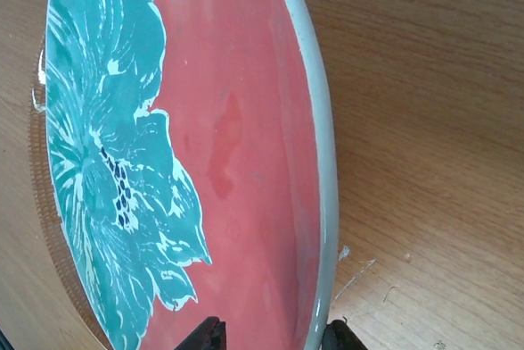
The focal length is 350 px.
> From the camera's point of view, which way should the gripper move to reach the teal flower located at (128, 207), right or left?
Left.
> If the photo were mistakenly rotated 180 degrees and then flipped left-to-right, which side of centre would the teal flower located at (128, 207) be on, left or right?
Left.
